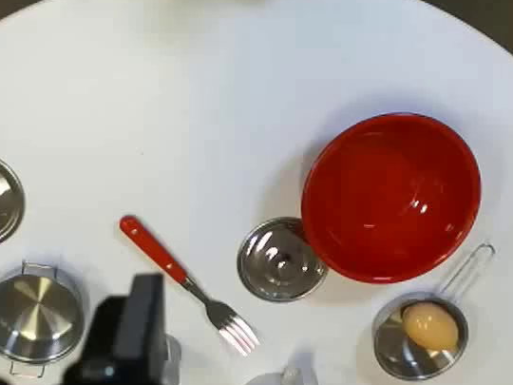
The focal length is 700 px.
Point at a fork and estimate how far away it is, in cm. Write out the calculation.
Location: (181, 276)
Endpoints: (121, 217), (253, 349)
Apparent size = sqrt((253 - 121)^2 + (349 - 217)^2) = 187 px
Actual size ≈ 19.9 cm
Depth = focal length * actual size / apparent size = 700 * 19.9 / 187 = 74.5 cm
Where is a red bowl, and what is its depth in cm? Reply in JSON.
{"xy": [390, 199], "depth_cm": 68.0}
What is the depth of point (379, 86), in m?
0.646
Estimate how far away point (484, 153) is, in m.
0.673
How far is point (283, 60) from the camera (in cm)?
63.4
